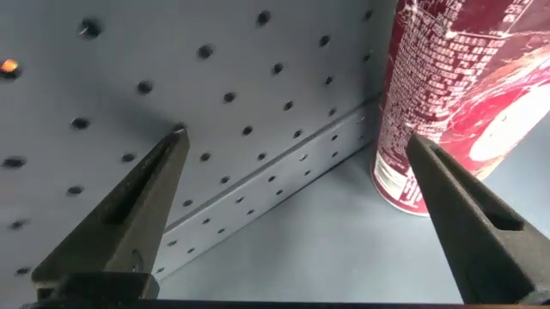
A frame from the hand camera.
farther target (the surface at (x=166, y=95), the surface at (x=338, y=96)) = the surface at (x=338, y=96)
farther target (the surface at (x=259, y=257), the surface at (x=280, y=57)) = the surface at (x=259, y=257)
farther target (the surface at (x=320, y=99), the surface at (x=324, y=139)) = the surface at (x=324, y=139)
